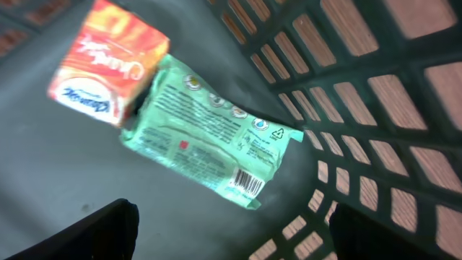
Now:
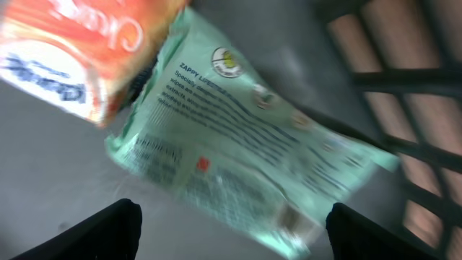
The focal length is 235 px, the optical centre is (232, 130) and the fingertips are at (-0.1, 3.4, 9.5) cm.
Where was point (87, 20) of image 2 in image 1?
[112, 64]
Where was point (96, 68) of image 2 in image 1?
[116, 91]
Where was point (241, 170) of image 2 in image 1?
[208, 148]
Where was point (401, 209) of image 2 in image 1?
[315, 167]
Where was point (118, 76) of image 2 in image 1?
[129, 94]
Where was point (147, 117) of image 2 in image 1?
[148, 117]
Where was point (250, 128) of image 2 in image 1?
[209, 119]
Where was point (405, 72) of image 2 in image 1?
[285, 81]
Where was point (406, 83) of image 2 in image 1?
[289, 86]
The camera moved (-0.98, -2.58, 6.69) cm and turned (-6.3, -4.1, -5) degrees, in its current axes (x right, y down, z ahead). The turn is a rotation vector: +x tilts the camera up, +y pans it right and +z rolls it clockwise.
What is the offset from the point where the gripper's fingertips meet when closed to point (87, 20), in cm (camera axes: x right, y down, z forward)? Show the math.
Same point in image 1: (112, 64)
Lens distortion: small
Corrected for the turn = (112, 64) rotated by (6.3, 4.1, 5) degrees = (136, 28)
Disparity in x = 136 - 87 = 49 px
Pixels from centre = 136 - 232 = -96 px
Depth = (focal length · move right - pixels from centre · move ahead) / disparity = (235 · (-0.98) - (-96) · 6.69) / 49 = (-230.3 - (-642.24)) / 49 = 411.94 / 49 = 8.4 cm
Right of the camera = (x - centre x) · depth / focal length = (87 - 232) · 8.4 / 235 = -5.2 cm
Down from the camera = (y - centre y) · depth / focal length = (20 - 130) · 8.4 / 235 = -3.9 cm
From the fingertips = (right, down, depth) - fingertips = (-5.2, -3.9, 8.4) - (-0.1, 3.4, 9.5) = (-5.1, -7.3, -1.1) cm
Between the fingers? no
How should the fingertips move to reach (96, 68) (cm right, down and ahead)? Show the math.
Same point in image 1: (116, 91)
Lens distortion: small
Corrected for the turn = (116, 91) rotated by (6.3, 4.1, 5) degrees = (138, 56)
Disparity in x = 138 - 96 = 42 px
Pixels from centre = 138 - 232 = -94 px
Depth = (focal length · move right - pixels from centre · move ahead) / disparity = (235 · (-0.98) - (-94) · 6.69) / 42 = (-230.3 - (-628.86)) / 42 = 398.56 / 42 = 9.5 cm
Right of the camera = (x - centre x) · depth / focal length = (96 - 232) · 9.5 / 235 = -5.5 cm
Down from the camera = (y - centre y) · depth / focal length = (68 - 130) · 9.5 / 235 = -2.5 cm
From the fingertips = (right, down, depth) - fingertips = (-5.5, -2.5, 9.5) - (-0.1, 3.4, 9.5) = (-5.4, -5.9, 0.0) cm
Between the fingers? no
